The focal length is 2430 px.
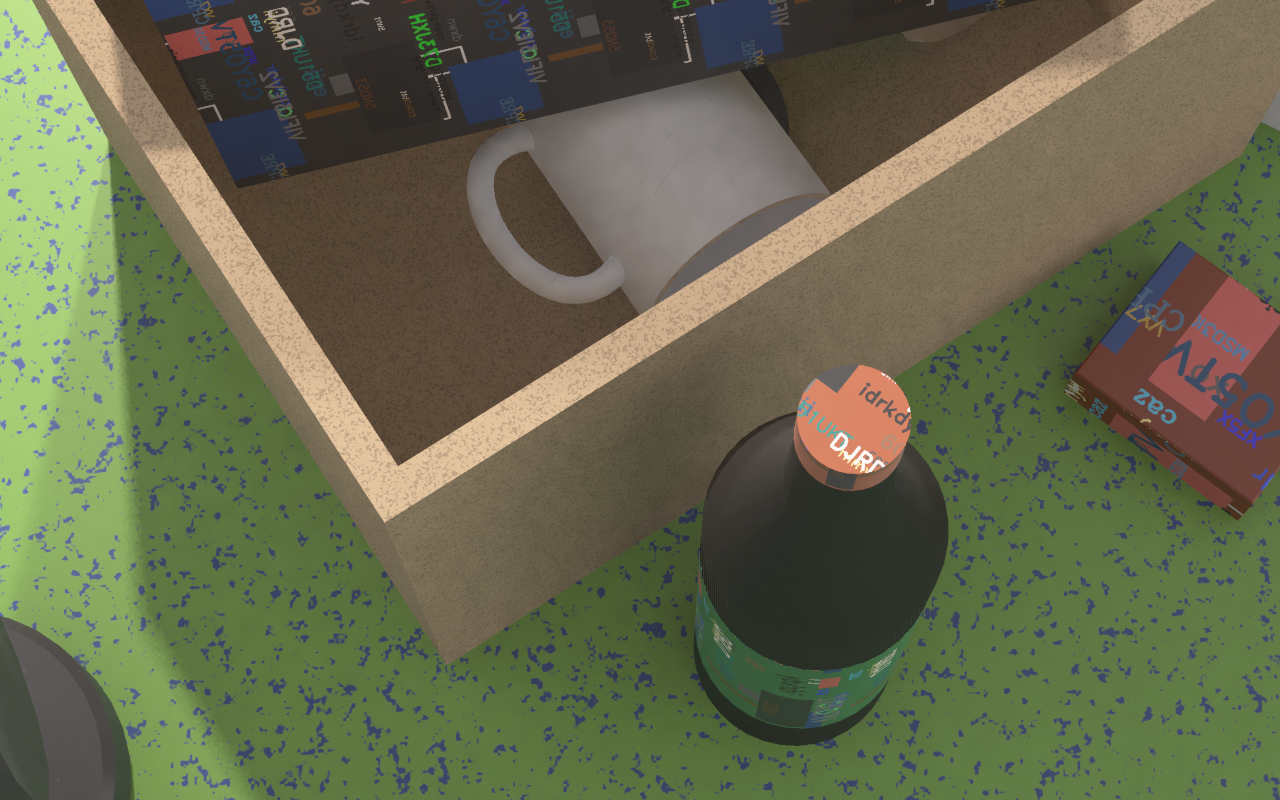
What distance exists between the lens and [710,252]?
93.3cm

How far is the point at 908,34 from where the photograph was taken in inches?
38.09

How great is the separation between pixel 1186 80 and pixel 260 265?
0.32 meters

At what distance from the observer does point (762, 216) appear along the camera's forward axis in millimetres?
928

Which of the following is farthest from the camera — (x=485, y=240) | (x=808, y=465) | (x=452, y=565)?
(x=485, y=240)

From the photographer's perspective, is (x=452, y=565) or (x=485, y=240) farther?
(x=485, y=240)

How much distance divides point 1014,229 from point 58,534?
1.258 feet

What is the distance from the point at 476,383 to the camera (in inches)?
37.55

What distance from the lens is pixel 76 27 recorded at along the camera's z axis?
76.2 centimetres

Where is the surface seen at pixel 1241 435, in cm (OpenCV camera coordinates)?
(22.8, 1.3, 92.1)

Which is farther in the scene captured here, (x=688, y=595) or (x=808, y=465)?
(x=688, y=595)

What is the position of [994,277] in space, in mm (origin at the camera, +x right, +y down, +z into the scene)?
(133, -46, 910)

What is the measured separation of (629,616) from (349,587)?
0.11 meters

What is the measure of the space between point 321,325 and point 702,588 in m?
0.24

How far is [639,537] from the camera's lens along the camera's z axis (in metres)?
0.93

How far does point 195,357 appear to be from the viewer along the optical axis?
0.96m

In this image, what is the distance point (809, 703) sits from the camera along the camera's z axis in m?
0.83
